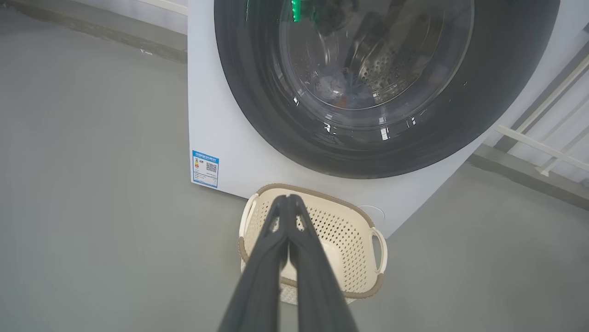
Q1. What distance separates pixel (129, 192) from the camera? Round it. Tell me briefly.
A1. Close to 55cm.

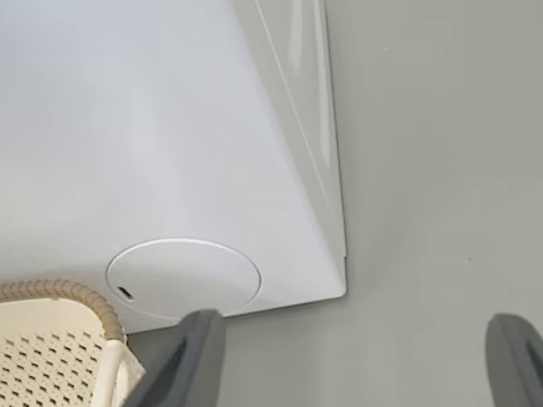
Q2. What distance separates pixel (156, 26) from the camera? Round it. Tell me briefly.
A2. Close to 30cm.

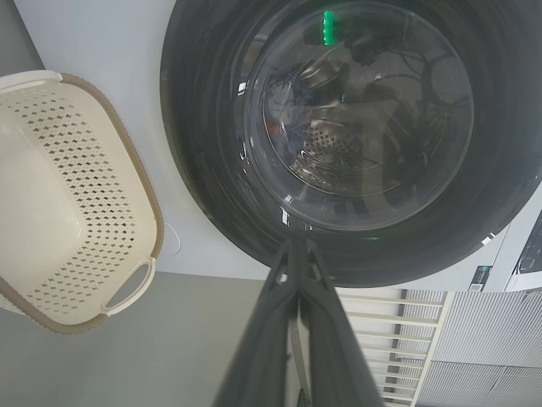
Q3. What distance separates pixel (280, 90) from the camera? Round it. Tell me briefly.
A3. Close to 36cm.

